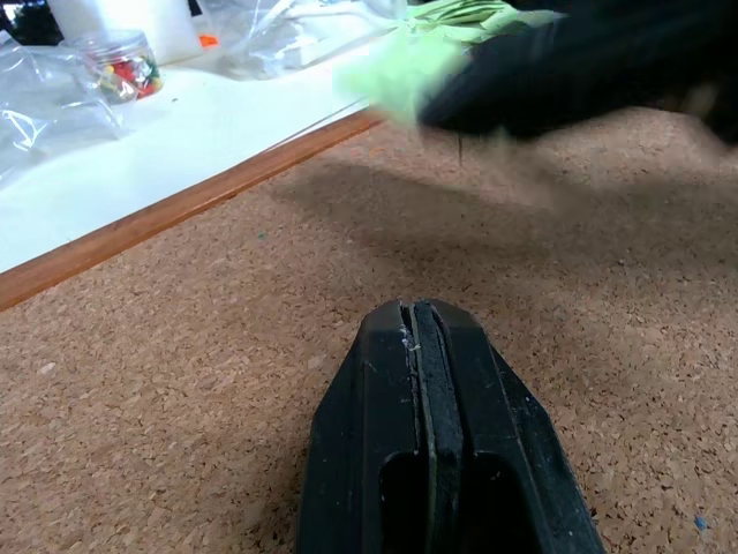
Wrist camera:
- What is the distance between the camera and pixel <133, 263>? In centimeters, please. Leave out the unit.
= 15.6
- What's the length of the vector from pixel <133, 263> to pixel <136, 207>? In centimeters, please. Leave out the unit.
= 5.8
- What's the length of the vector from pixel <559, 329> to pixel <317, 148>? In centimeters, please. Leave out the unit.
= 14.4
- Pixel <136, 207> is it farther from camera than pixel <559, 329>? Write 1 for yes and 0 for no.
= 1
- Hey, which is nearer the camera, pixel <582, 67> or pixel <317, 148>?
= pixel <582, 67>
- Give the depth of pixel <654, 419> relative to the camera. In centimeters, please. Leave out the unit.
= 9.8
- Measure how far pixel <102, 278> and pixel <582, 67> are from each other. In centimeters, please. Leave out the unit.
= 15.8
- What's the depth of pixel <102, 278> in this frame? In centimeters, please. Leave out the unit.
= 15.1
